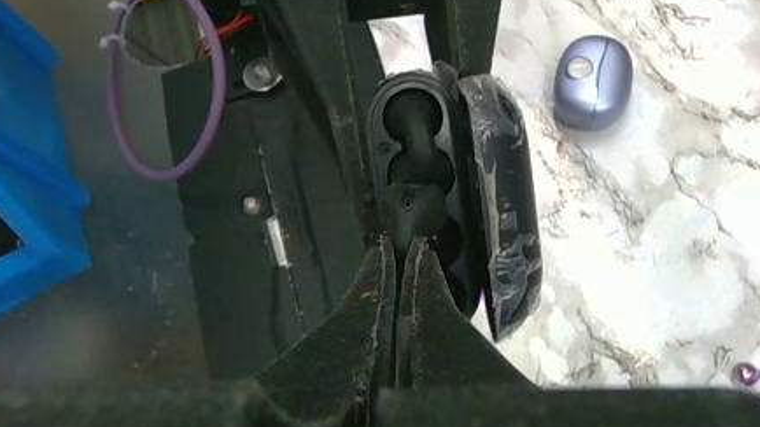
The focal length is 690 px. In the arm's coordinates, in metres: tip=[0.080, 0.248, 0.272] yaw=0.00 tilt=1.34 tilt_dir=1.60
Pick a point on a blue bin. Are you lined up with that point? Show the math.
Blue bin: at (6, 111)
Going straight down, the gripper lands at: (497, 420)
Error right in the picture ≈ -0.295 m
Error up in the picture ≈ 0.184 m
Picture right, in the arm's axes = (cos(yaw), sin(yaw)) = (cos(0.00), sin(0.00)) = (1.000, 0.000)
Picture up, in the arm's axes = (-sin(yaw), cos(yaw)) = (0.000, 1.000)
Move = error right × picture right + error up × picture up = -0.295 × (1.000, 0.000) + 0.184 × (0.000, 1.000) = (-0.295, 0.184) m
Target = tip + move = (0.080, 0.248) + (-0.295, 0.184) = (-0.215, 0.432) m
Length of the move = √((-0.295)² + 0.184²) = 0.348 m
Lined up (within 0.02 m)? 0.348 ≥ 0.02, so no
